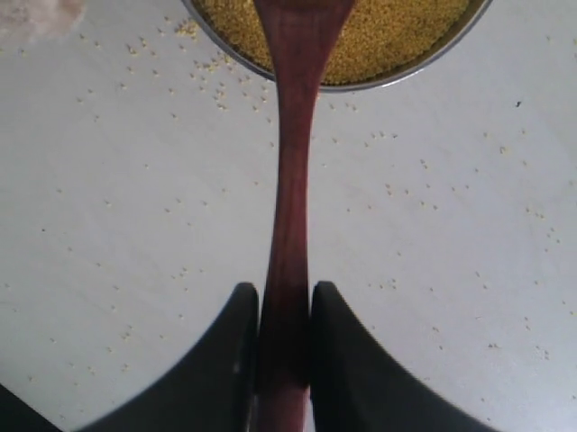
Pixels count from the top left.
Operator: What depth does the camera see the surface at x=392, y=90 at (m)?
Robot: The depth is 0.248 m.
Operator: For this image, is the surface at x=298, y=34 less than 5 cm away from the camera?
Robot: no
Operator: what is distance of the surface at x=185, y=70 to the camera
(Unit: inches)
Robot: Roughly 9.4 in.
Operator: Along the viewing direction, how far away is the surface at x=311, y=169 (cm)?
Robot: Maybe 25.8 cm.
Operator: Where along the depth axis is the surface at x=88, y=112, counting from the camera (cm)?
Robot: 24.2 cm from the camera.
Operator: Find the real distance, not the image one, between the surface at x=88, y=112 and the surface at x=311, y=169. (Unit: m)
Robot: It comes to 0.126 m.
